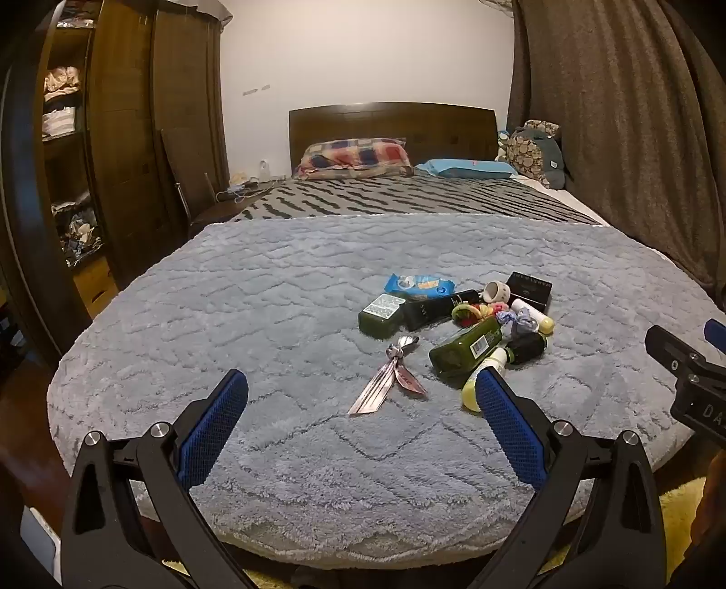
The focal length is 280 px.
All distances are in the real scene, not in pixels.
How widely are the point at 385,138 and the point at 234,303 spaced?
1505 millimetres

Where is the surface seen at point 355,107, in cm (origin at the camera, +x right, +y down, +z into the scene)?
(-5.4, -124.2, 158.5)

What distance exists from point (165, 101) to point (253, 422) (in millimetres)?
1748

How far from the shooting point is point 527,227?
2.087 feet

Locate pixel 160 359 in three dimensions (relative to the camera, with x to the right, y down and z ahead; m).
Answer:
(-0.264, 0.088, 0.287)

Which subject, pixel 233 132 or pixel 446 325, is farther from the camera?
pixel 233 132

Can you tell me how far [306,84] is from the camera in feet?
4.998

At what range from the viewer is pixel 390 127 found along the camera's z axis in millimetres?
1640

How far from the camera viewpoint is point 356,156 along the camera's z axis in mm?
1430

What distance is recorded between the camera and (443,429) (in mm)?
212

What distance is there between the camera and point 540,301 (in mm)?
324

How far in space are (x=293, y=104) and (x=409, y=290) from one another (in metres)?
1.866

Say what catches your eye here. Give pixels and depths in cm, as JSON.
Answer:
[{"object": "pink ribbon", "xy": [390, 381], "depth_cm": 26.1}, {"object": "grey blanket", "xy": [227, 317], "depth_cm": 36.4}]

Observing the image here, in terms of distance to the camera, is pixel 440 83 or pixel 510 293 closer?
pixel 510 293

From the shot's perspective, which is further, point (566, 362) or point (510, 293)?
point (510, 293)

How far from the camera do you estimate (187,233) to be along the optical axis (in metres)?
1.358

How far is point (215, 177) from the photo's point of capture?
1715 millimetres

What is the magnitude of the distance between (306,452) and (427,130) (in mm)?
1951
